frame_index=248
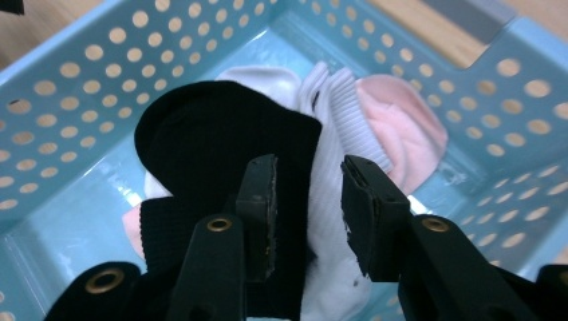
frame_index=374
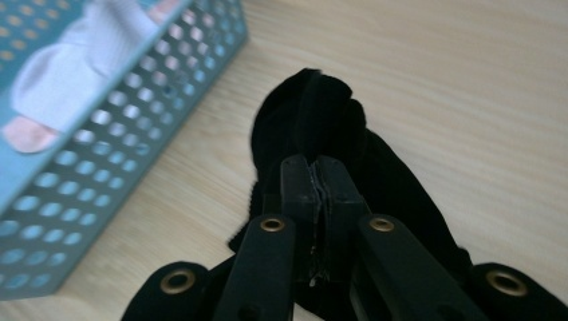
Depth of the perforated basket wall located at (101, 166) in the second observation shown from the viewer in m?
0.189 meters
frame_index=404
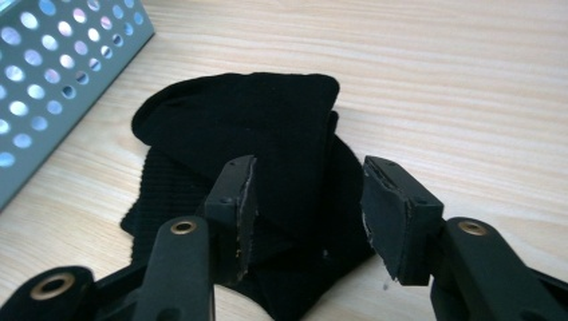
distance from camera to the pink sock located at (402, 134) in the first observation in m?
0.179 meters
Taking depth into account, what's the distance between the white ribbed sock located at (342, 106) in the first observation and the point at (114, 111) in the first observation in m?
0.143 meters
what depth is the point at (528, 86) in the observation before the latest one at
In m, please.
0.228 meters
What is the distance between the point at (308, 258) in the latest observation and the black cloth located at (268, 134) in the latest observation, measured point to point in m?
0.079 meters
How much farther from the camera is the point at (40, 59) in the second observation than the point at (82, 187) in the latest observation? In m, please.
0.080 meters
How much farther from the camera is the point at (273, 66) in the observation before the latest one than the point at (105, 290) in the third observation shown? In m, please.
0.203 meters
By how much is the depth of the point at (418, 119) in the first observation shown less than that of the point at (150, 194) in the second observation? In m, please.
0.043 meters
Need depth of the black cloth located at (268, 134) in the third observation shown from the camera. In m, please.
0.179 meters
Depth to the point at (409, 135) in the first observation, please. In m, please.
0.179 meters
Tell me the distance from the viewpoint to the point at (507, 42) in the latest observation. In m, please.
0.215 meters
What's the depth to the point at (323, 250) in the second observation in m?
0.083 meters
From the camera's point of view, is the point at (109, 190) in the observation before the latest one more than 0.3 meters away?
no
